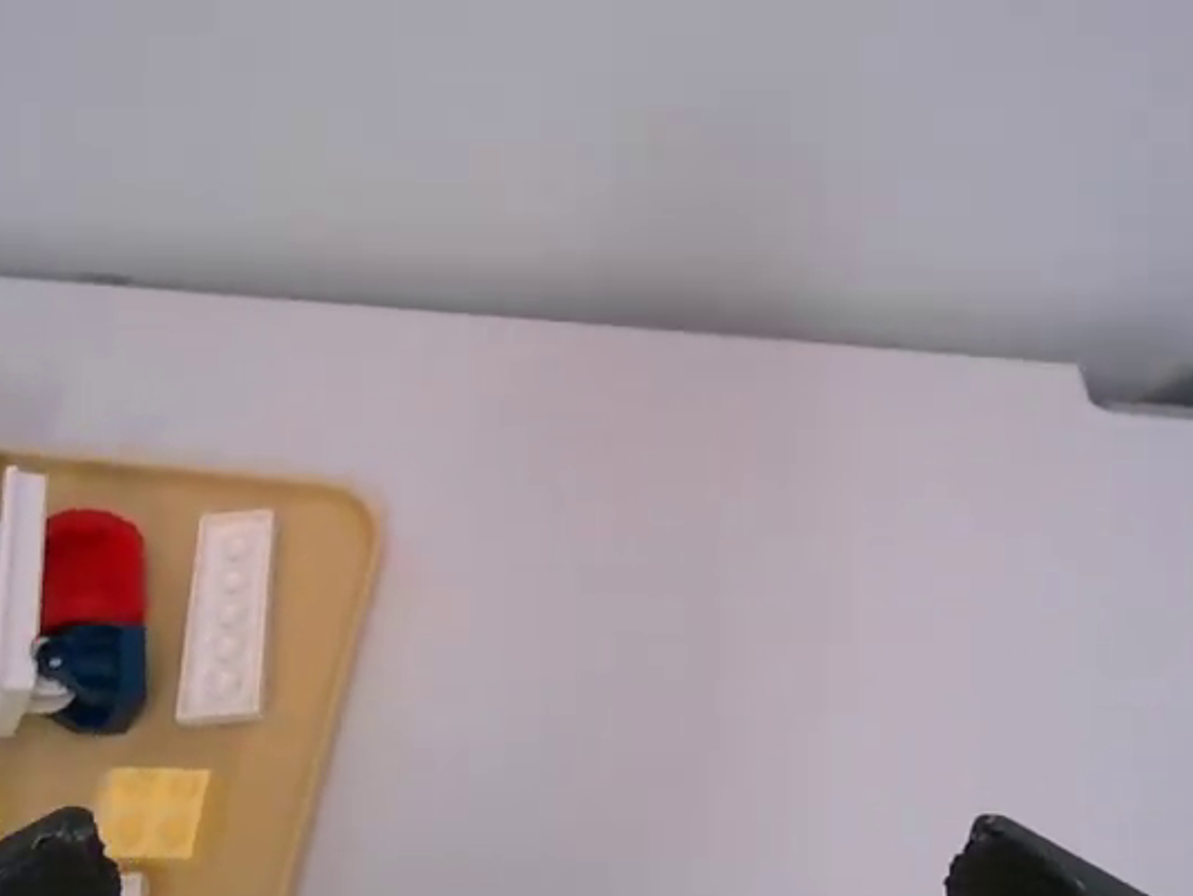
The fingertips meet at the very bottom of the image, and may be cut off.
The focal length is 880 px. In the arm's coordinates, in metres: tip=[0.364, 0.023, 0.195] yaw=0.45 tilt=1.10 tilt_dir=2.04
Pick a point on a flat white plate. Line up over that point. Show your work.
Flat white plate: pixel (226, 620)
Where the gripper would land: below the image
Error right in the image ≈ -0.131 m
Error up in the image ≈ 0.162 m
Image right, in the arm's axes = (cos(yaw), sin(yaw)) = (cos(0.45), sin(0.45)) = (0.900, 0.435)
Image up, in the arm's axes = (-sin(yaw), cos(yaw)) = (-0.435, 0.900)
Move = error right × image right + error up × image up = -0.131 × (0.900, 0.435) + 0.162 × (-0.435, 0.900) = (-0.188, 0.089) m
Target = tip + move = (0.364, 0.023) + (-0.188, 0.089) = (0.176, 0.112) m
Distance to move = √((-0.188)² + 0.089²) = 0.208 m
Lined up before the move (within 0.02 m)? 0.208 ≥ 0.02, so no
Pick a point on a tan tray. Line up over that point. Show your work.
Tan tray: pixel (300, 696)
Where the gripper would land: below the image
Error right in the image ≈ -0.099 m
Error up in the image ≈ 0.132 m
Image right, in the arm's axes = (cos(yaw), sin(yaw)) = (cos(0.45), sin(0.45)) = (0.900, 0.435)
Image up, in the arm's axes = (-sin(yaw), cos(yaw)) = (-0.435, 0.900)
Move = error right × image right + error up × image up = -0.099 × (0.900, 0.435) + 0.132 × (-0.435, 0.900) = (-0.147, 0.076) m
Target = tip + move = (0.364, 0.023) + (-0.147, 0.076) = (0.217, 0.099) m
Distance to move = √((-0.147)² + 0.076²) = 0.165 m
Lined up before the move (within 0.02 m)? 0.165 ≥ 0.02, so no
